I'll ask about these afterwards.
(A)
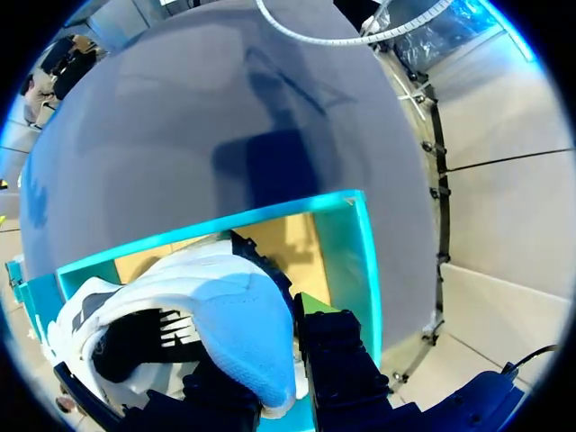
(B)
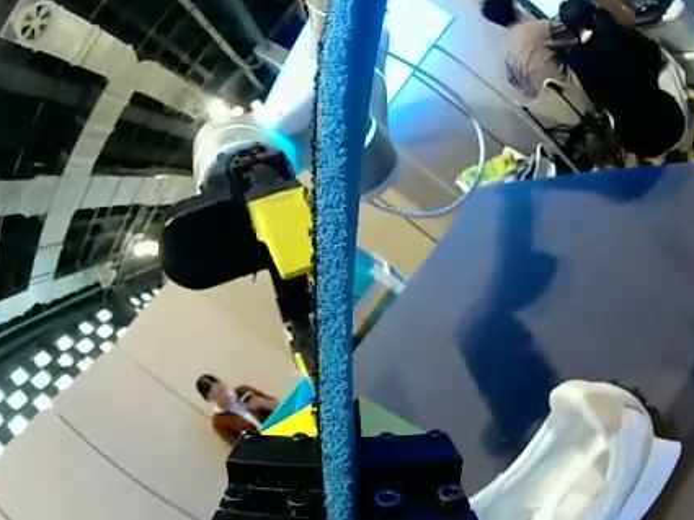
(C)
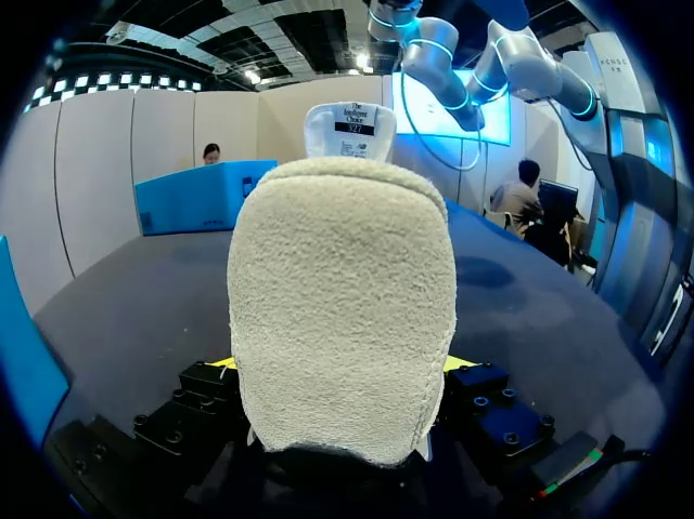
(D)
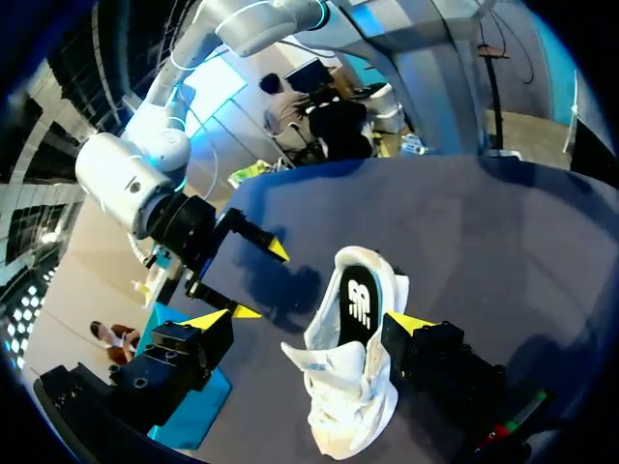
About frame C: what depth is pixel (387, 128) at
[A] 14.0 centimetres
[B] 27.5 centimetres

A

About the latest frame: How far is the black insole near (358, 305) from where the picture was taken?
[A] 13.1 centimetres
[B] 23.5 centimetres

B

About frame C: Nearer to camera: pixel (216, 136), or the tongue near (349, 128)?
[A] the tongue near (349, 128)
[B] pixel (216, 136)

A

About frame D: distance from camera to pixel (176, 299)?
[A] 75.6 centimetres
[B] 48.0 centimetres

A

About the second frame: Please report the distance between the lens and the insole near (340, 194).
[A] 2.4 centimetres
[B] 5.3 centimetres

B

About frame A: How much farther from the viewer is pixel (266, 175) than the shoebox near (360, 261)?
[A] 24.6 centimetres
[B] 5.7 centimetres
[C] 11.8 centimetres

C

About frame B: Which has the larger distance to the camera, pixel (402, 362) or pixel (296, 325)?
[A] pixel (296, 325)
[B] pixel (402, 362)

B

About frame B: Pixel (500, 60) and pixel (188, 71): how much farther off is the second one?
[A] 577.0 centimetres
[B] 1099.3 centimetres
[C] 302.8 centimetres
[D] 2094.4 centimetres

C

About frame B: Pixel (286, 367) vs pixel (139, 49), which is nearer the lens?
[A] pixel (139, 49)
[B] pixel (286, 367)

B

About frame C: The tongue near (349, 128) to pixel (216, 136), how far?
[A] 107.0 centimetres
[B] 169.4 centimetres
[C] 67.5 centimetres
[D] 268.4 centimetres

D

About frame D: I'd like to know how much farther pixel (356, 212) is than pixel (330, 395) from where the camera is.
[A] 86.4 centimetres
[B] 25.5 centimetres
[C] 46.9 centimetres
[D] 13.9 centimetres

B

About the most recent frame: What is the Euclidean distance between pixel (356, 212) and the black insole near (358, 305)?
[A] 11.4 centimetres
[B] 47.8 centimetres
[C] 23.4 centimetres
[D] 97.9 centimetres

C

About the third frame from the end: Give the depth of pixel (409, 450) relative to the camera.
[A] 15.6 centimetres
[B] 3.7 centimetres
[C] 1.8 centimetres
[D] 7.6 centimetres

D

